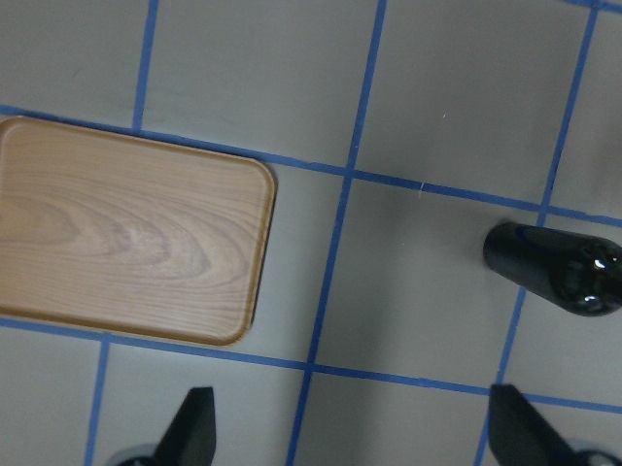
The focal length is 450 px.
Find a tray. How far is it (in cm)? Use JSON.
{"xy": [132, 235], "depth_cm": 50.9}
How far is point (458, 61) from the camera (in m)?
0.514
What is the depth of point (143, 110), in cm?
49.5
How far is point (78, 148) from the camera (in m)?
0.493
